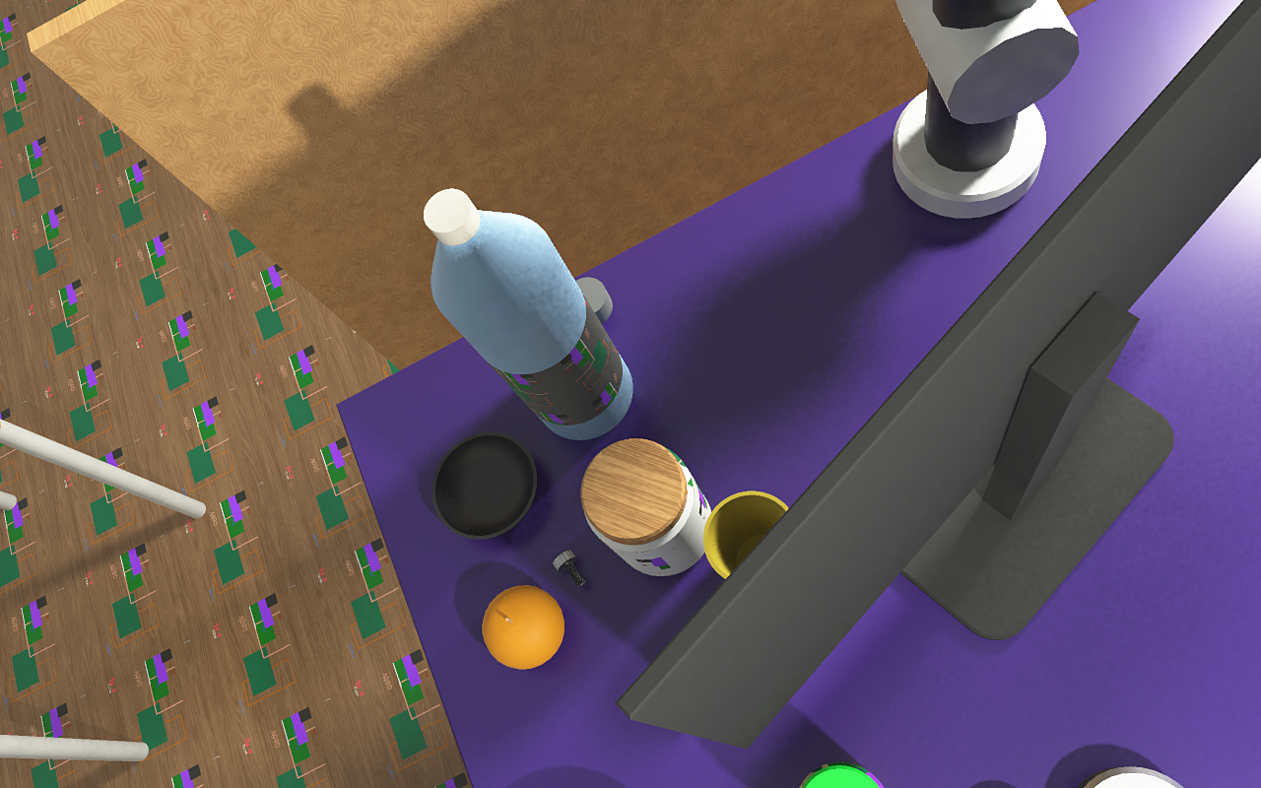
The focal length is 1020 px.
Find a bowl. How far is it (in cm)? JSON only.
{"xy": [484, 486], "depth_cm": 87.6}
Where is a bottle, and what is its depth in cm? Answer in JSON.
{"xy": [526, 316], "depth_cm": 66.1}
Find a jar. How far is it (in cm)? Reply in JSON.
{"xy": [645, 506], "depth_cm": 71.5}
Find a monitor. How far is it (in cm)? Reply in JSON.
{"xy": [979, 419], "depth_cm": 51.8}
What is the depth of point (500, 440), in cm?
87.1
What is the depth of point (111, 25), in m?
0.73
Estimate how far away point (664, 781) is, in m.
0.76
